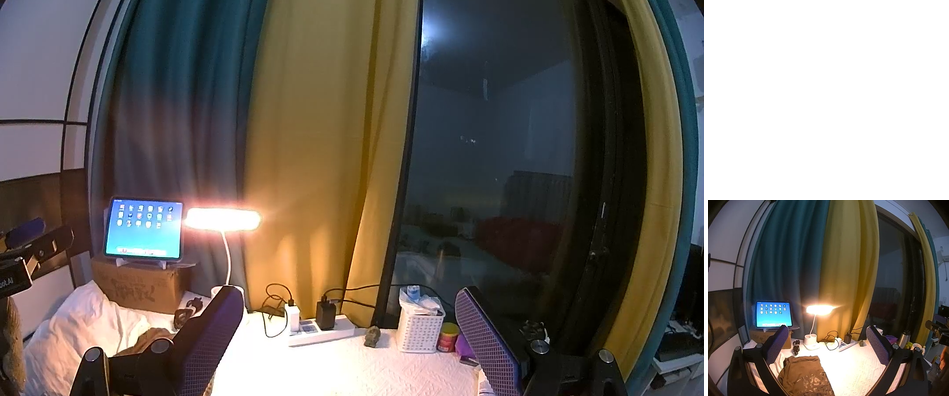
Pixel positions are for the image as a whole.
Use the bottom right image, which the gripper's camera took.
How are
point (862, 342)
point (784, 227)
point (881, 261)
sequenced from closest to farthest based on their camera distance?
point (784, 227), point (862, 342), point (881, 261)

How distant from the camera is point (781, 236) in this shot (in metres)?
0.458

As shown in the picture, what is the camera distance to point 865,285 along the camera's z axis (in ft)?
1.869

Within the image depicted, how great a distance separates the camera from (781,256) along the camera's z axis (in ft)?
1.664

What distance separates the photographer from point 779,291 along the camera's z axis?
1.863 feet

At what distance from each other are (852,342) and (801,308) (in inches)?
17.60

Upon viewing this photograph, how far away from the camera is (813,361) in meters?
0.413

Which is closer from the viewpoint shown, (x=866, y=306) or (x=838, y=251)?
(x=838, y=251)

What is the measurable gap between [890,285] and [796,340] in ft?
3.177

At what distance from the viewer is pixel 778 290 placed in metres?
0.566

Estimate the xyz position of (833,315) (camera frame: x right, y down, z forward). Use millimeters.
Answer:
(37, 105, 602)

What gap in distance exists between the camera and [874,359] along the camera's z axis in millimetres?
442

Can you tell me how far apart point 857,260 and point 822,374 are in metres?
0.679

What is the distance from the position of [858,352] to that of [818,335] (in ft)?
1.034

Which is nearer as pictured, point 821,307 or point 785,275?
point 821,307

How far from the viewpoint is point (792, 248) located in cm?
45.1

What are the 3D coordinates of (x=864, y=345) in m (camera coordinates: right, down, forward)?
(0.292, 0.360, 0.626)
